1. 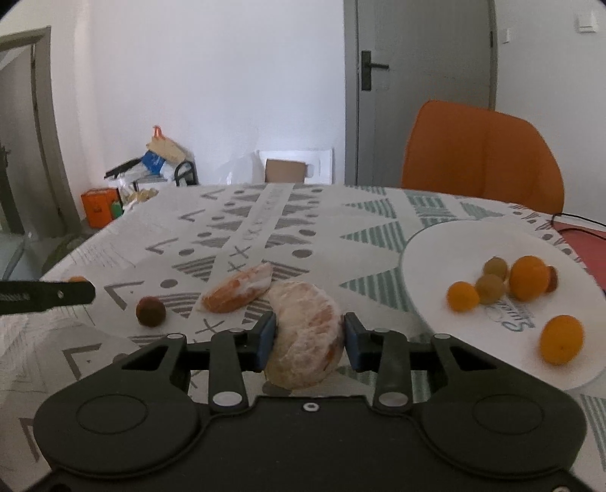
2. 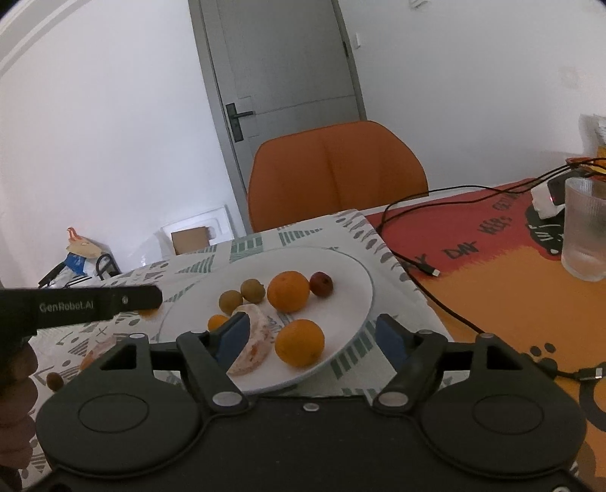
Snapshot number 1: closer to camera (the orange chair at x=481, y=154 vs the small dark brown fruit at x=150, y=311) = The small dark brown fruit
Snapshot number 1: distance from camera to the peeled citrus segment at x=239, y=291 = 0.22 m
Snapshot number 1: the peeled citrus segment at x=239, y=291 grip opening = 0.03 m
